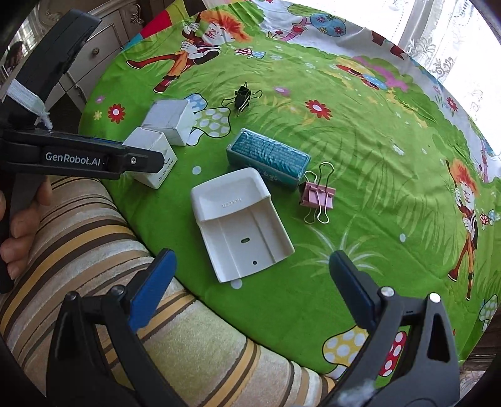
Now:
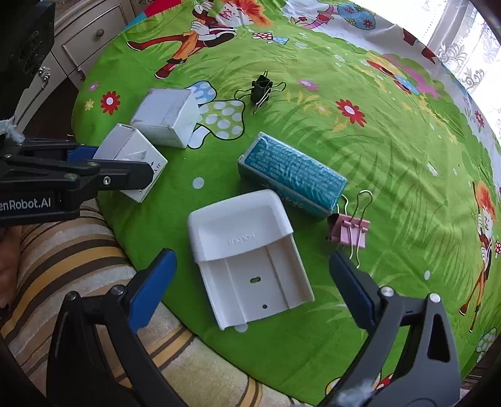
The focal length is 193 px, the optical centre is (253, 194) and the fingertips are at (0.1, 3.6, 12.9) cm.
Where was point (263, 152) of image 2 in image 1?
[245, 141]
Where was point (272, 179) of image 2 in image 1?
[252, 159]
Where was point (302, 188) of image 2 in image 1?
[275, 164]
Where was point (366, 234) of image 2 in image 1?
[334, 199]
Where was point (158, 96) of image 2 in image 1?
[162, 105]
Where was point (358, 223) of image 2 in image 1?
[324, 189]
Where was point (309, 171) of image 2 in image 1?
[279, 151]
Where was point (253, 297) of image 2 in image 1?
[244, 254]
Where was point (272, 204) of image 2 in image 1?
[252, 176]
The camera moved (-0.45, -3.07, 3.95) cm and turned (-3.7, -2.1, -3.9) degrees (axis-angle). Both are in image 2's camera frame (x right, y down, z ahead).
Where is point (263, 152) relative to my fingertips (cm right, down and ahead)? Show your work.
Match in image 1: (245, 141)
Lens distortion: small
Corrected for the turn = (245, 141) rotated by (3.7, 2.1, 3.9) degrees = (256, 127)
Parallax in y = 127 - 152 = -25 px
Pixels from centre = 127 - 194 = -67 px
Depth = (focal length × move down - pixels from centre × move ahead) / parallax = (193 × (-3.07) - (-67) × 3.95) / (-25) = (-592.51 - (-264.65)) / (-25) = -327.86 / (-25) = 13.1 cm
Right of the camera = (x - centre x) × depth / focal length = (263 - 253) × 13.1 / 193 = 0.7 cm
Down from the camera = (y - centre y) × depth / focal length = (152 - 194) × 13.1 / 193 = -2.9 cm
Offset = (right, down, depth) - fingertips = (0.7, -2.9, 13.1) - (0.1, 3.6, 12.9) = (0.6, -6.5, 0.2) cm
Between the fingers? no
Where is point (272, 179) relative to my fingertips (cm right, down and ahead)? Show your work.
Match in image 1: (252, 159)
Lens distortion: small
Corrected for the turn = (252, 159) rotated by (3.7, 2.1, 3.9) degrees = (262, 146)
Parallax in y = 146 - 179 = -33 px
Pixels from centre = 146 - 194 = -48 px
Depth = (focal length × move down - pixels from centre × move ahead) / parallax = (193 × (-3.07) - (-48) × 3.95) / (-33) = (-592.51 - (-189.6)) / (-33) = -402.91 / (-33) = 12.2 cm
Right of the camera = (x - centre x) × depth / focal length = (272 - 253) × 12.2 / 193 = 1.2 cm
Down from the camera = (y - centre y) × depth / focal length = (179 - 194) × 12.2 / 193 = -0.9 cm
Offset = (right, down, depth) - fingertips = (1.2, -0.9, 12.2) - (0.1, 3.6, 12.9) = (1.1, -4.5, -0.7) cm
Between the fingers? no
